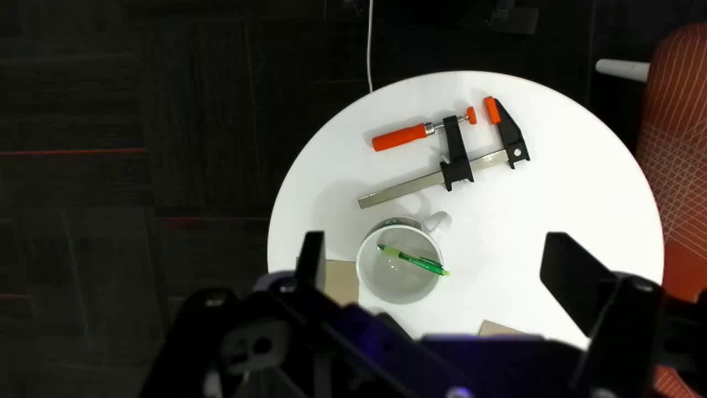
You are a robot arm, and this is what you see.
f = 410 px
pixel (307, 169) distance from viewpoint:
0.6 meters.
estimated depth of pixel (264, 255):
1.5 meters.
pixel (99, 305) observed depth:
1.6 meters.
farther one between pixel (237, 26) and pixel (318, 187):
Pixel (237, 26).
